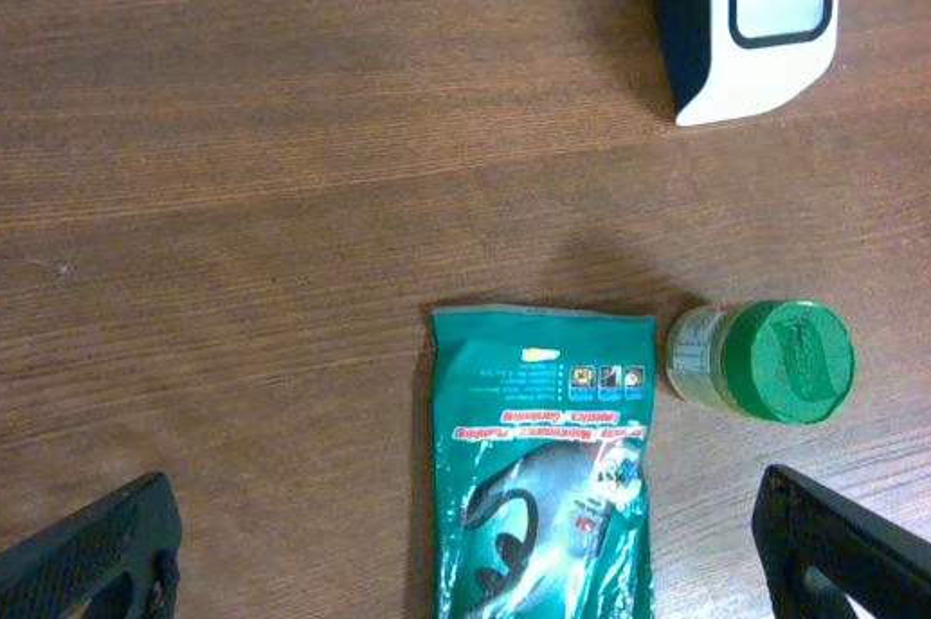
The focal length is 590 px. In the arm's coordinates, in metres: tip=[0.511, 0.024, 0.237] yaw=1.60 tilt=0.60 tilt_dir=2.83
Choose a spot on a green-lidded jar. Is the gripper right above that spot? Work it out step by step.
Green-lidded jar: at (759, 357)
Spot straight below the gripper: (372, 396)
Offset right in the image ≈ 0.191 m
Offset up in the image ≈ 0.024 m
Image right, in the arm's axes = (cos(yaw), sin(yaw)) = (cos(1.60), sin(1.60)) = (-0.029, 1.000)
Image up, in the arm's axes = (-sin(yaw), cos(yaw)) = (-1.000, -0.029)
Move = offset right × image right + offset up × image up = 0.191 × (-0.029, 1.000) + 0.024 × (-1.000, -0.029) = (-0.030, 0.190) m
Target = tip + move = (0.511, 0.024) + (-0.030, 0.190) = (0.481, 0.214) m
Distance to move = √((-0.030)² + 0.190²) = 0.192 m
Lined up (within 0.02 m)? 0.192 ≥ 0.02, so no
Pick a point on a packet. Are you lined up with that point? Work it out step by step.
Packet: at (546, 369)
Spot straight below the gripper: (372, 396)
Offset right in the image ≈ 0.099 m
Offset up in the image ≈ 0.016 m
Image right, in the arm's axes = (cos(yaw), sin(yaw)) = (cos(1.60), sin(1.60)) = (-0.029, 1.000)
Image up, in the arm's axes = (-sin(yaw), cos(yaw)) = (-1.000, -0.029)
Move = offset right × image right + offset up × image up = 0.099 × (-0.029, 1.000) + 0.016 × (-1.000, -0.029) = (-0.019, 0.099) m
Target = tip + move = (0.511, 0.024) + (-0.019, 0.099) = (0.492, 0.123) m
Distance to move = √((-0.019)² + 0.099²) = 0.101 m
Lined up (within 0.02 m)? 0.101 ≥ 0.02, so no
